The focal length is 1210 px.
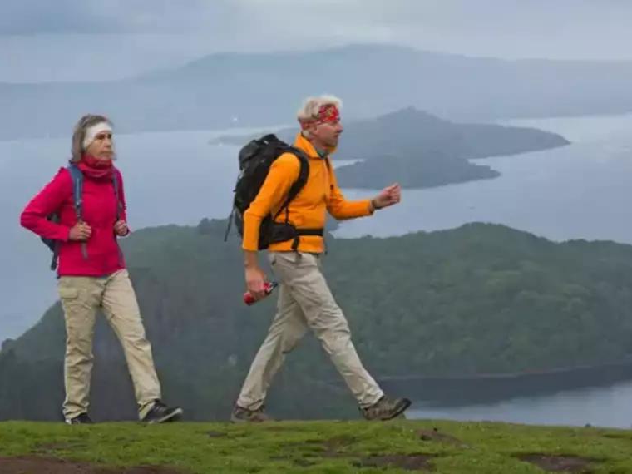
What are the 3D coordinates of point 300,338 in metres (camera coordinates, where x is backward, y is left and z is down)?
(-9.91, 0.13, 0.83)

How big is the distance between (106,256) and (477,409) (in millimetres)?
36800

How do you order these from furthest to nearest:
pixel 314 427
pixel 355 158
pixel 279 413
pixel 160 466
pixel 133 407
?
pixel 355 158
pixel 279 413
pixel 133 407
pixel 314 427
pixel 160 466

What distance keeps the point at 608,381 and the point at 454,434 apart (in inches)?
1836

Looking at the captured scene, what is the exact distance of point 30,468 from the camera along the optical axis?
6.77 meters

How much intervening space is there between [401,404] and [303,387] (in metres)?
30.1

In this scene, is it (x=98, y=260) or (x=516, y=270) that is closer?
(x=98, y=260)

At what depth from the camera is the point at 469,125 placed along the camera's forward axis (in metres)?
66.8

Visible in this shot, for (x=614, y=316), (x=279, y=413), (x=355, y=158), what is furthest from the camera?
(x=614, y=316)

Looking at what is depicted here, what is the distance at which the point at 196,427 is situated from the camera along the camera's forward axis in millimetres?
9187

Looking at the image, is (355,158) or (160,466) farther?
(355,158)

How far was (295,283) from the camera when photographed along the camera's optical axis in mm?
9492

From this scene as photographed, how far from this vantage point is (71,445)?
818 centimetres

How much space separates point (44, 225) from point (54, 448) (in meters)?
2.04

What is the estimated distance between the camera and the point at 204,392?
32374 mm

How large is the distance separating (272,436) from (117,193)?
8.15 ft

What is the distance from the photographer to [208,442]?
8.28 meters

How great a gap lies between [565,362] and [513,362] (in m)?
2.86

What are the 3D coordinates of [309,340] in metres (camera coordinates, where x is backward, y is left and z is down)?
(-51.84, 0.27, 4.43)

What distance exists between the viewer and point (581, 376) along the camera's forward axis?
56.3 meters

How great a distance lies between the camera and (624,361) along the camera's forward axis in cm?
5963

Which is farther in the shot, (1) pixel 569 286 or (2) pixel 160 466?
(1) pixel 569 286

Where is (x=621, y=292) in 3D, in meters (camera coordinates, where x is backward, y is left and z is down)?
(-68.88, -17.37, 3.14)
